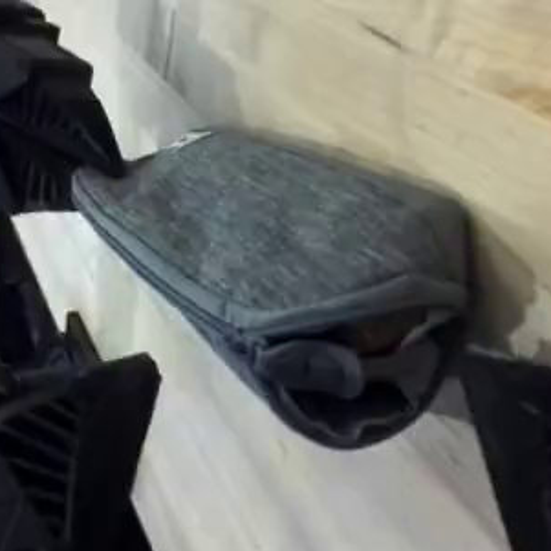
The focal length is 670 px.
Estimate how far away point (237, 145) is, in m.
0.292
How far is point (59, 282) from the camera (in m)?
0.751
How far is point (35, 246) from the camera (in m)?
0.833
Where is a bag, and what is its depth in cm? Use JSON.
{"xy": [282, 240], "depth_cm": 22.8}
